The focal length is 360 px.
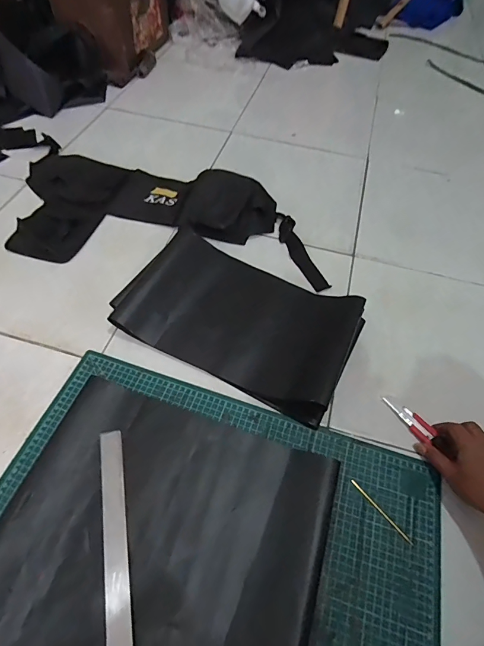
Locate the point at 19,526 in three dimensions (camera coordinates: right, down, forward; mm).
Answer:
(-288, 264, 471)

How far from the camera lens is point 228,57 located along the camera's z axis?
132.2 cm

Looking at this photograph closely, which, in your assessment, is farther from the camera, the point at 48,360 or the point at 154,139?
the point at 154,139

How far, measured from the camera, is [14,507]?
488mm

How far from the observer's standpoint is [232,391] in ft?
1.961

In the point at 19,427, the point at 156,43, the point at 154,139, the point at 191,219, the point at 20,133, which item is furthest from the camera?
the point at 156,43

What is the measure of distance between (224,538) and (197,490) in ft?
0.232

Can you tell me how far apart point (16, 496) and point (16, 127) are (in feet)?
3.261

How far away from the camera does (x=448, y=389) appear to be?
0.643 m

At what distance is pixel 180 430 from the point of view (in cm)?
56.2

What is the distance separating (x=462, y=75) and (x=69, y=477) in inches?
69.34

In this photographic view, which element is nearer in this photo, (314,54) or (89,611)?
(89,611)

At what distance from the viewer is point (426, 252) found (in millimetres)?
971

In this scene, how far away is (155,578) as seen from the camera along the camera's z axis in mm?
449

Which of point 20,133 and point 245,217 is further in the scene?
point 20,133

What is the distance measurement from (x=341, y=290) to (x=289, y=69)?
1.021 metres

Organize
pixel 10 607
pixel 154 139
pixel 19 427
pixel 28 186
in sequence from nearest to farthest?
pixel 10 607, pixel 19 427, pixel 28 186, pixel 154 139

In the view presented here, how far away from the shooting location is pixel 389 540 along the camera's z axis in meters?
0.492

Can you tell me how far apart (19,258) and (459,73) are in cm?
161.3

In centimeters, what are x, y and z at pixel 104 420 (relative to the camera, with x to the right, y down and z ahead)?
(-21.2, 15.0, 55.8)

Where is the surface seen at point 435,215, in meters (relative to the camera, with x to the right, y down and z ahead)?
(0.509, -0.282, 0.958)

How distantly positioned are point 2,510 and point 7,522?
0.072 feet

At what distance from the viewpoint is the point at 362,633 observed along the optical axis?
438 millimetres
